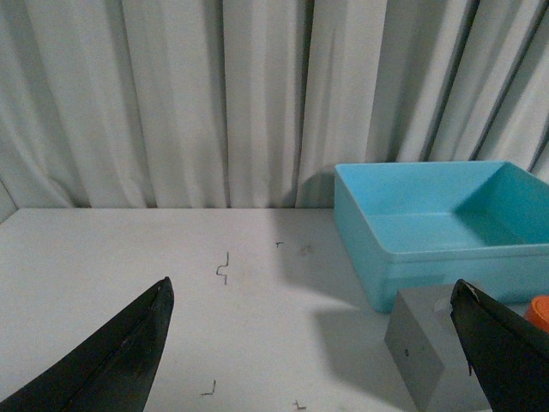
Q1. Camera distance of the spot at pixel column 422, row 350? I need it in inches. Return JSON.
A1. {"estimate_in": 12.3}

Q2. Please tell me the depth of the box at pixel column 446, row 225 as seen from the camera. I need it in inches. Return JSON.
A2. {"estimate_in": 23.8}

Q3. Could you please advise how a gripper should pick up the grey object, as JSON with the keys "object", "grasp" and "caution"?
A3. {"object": "grey object", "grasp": "close the fingers on two opposite sides", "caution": "avoid bumping the things beside it"}

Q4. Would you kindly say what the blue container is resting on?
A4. The blue container is resting on the white table.

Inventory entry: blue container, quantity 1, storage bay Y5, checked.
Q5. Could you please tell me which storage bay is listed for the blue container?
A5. Bay Y5

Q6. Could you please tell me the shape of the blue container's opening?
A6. Rectangular with rounded corners

